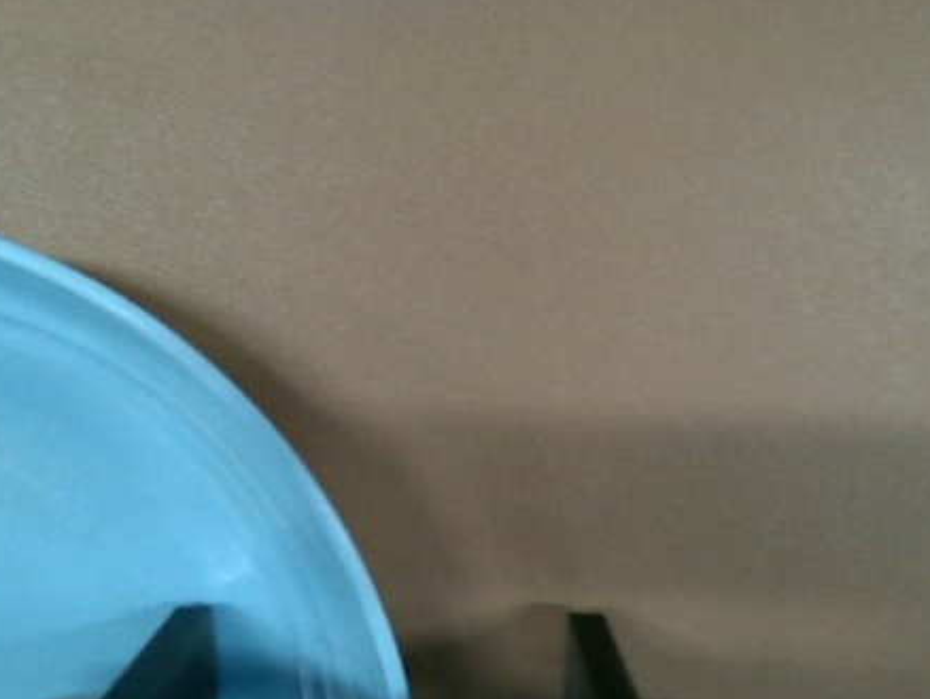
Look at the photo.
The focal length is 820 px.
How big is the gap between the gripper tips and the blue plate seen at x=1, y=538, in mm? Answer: 76 mm.
